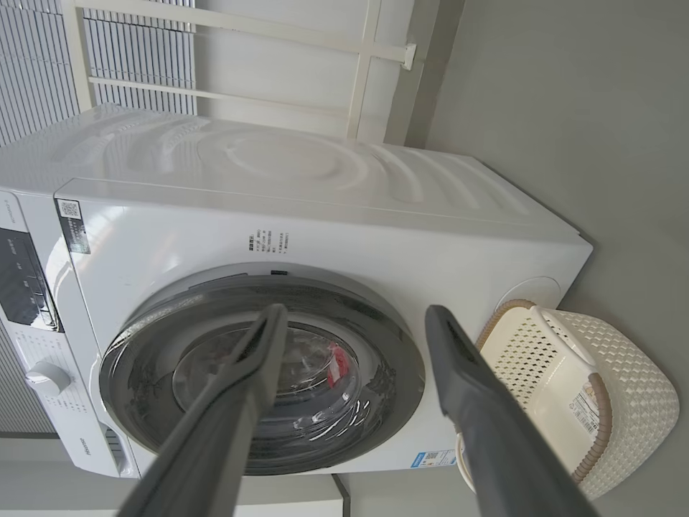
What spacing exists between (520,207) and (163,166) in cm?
52.4

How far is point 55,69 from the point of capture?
0.998 meters

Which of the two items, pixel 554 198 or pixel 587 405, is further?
pixel 554 198

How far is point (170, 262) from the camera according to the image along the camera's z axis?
1.353 ft

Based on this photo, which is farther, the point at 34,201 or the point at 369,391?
the point at 369,391

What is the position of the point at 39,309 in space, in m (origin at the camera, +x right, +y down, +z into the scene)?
(-0.388, 0.064, 0.428)

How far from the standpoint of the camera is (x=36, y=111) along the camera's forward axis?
1.046 m

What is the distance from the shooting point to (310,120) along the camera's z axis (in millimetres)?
1189

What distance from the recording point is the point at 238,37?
1.038 metres

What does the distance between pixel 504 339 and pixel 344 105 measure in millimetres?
942

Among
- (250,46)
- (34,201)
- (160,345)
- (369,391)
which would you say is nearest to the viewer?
(34,201)

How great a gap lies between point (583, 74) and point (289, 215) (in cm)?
51.2

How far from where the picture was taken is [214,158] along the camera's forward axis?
0.519m

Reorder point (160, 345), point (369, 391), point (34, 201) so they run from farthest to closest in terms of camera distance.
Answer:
point (369, 391) > point (160, 345) > point (34, 201)

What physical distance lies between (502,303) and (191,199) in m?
0.442

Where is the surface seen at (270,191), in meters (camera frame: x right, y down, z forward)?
(-0.097, -0.087, 0.455)

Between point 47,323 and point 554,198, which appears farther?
point 554,198

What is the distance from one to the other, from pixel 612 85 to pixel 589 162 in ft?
0.355

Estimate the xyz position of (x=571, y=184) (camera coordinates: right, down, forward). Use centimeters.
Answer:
(35.9, -11.8, 55.2)

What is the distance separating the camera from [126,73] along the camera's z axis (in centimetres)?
103.9

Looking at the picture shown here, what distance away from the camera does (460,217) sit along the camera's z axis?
18.76 inches

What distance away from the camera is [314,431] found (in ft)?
2.084

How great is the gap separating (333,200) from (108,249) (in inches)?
10.65
